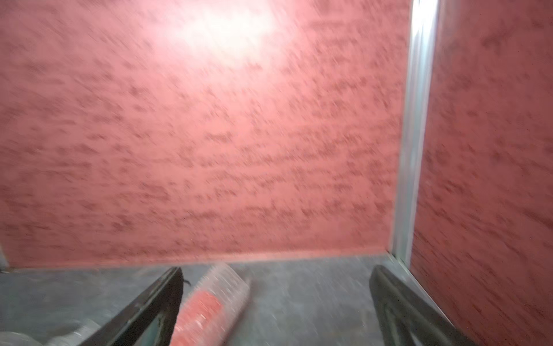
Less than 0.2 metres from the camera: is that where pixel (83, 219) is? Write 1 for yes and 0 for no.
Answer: 0
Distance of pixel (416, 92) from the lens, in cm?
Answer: Maybe 43.2 centimetres.
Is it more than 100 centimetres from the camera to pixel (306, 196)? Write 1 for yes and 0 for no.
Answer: 0
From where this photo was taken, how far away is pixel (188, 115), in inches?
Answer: Roughly 18.2 inches from the viewpoint.
